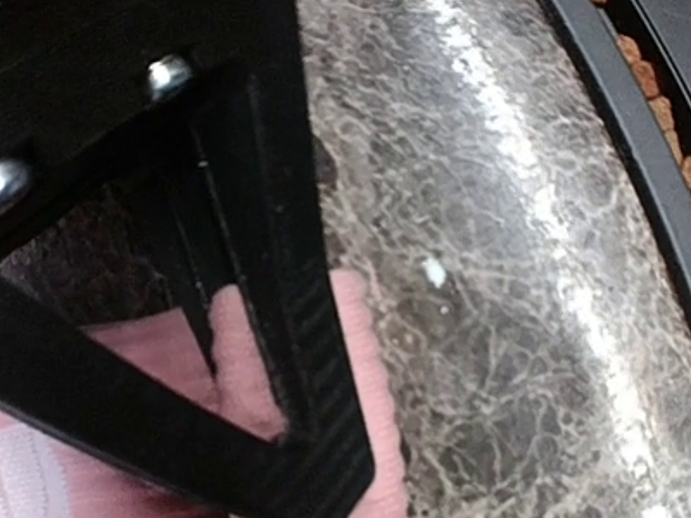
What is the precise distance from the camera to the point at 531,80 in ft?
0.35

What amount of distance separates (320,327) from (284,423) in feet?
0.04

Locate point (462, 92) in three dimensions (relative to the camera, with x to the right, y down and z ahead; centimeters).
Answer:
(2.2, -3.2, 10.9)

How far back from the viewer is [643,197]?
4.02 inches

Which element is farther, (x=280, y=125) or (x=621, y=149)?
(x=621, y=149)

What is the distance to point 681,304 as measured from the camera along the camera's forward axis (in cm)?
9.9

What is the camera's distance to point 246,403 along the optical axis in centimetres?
7.7

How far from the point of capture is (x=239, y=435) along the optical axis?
0.223 feet

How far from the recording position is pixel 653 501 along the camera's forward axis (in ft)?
0.31

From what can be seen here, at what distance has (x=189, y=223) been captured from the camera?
0.276 feet

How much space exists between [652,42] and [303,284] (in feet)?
0.29

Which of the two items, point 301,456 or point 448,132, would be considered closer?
point 301,456

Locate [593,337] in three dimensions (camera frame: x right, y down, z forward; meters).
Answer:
(0.045, 0.014, 0.100)

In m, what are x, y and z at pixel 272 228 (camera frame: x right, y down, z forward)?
(-0.009, -0.004, 0.072)

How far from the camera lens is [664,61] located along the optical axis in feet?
0.35

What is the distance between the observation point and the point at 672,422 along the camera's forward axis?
0.10 m

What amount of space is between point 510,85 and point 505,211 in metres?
0.03

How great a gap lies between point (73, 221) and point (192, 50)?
6.8cm

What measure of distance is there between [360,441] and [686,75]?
95mm
